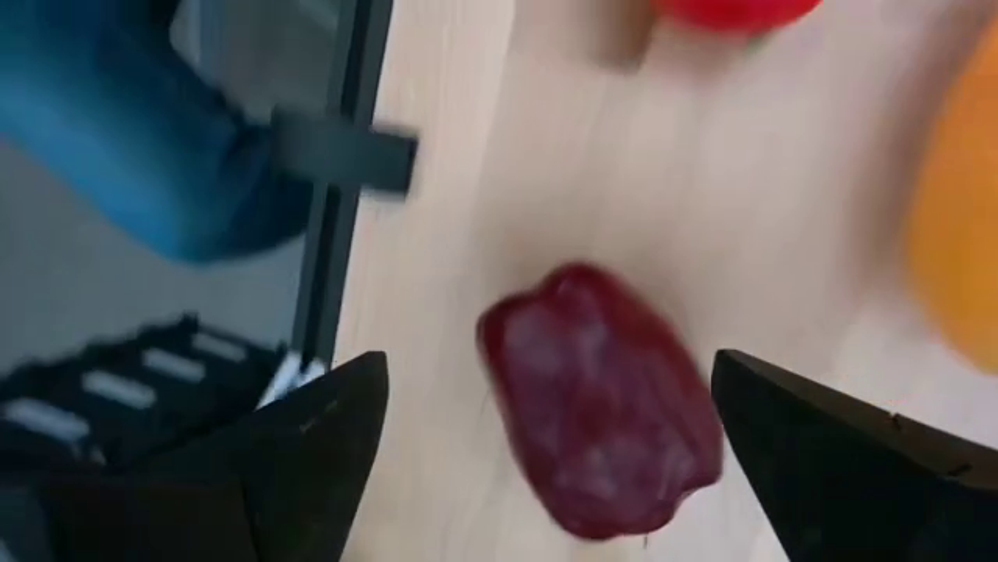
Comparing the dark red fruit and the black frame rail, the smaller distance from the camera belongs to the dark red fruit.
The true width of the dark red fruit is 6 cm.
